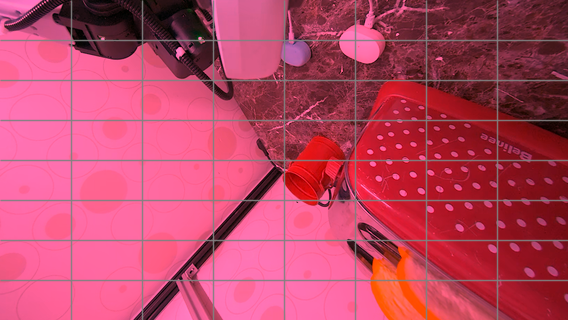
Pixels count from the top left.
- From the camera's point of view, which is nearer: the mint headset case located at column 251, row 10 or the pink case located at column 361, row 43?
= mint headset case
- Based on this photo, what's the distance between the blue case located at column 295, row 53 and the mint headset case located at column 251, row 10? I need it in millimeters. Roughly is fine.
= 358
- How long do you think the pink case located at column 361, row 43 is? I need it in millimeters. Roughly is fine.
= 59
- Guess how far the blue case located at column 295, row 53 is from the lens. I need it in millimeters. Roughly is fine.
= 416
